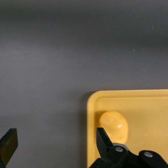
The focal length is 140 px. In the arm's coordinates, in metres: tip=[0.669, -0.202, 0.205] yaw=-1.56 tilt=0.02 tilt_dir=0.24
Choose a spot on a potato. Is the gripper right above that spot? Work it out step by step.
Potato: pixel (113, 126)
Where the gripper would land: (62, 102)
Gap right in the image ≈ 0.129 m
Gap up in the image ≈ -0.057 m
Image right, in the arm's axes = (cos(yaw), sin(yaw)) = (cos(-1.56), sin(-1.56)) = (0.011, -1.000)
Image up, in the arm's axes = (-sin(yaw), cos(yaw)) = (1.000, 0.011)
Move = gap right × image right + gap up × image up = 0.129 × (0.011, -1.000) + (-0.057) × (1.000, 0.011) = (-0.056, -0.130) m
Goal = tip + move = (0.669, -0.202) + (-0.056, -0.130) = (0.613, -0.332) m
Distance to move = √((-0.056)² + (-0.130)²) = 0.142 m
Lined up (within 0.02 m)? 0.142 ≥ 0.02, so no
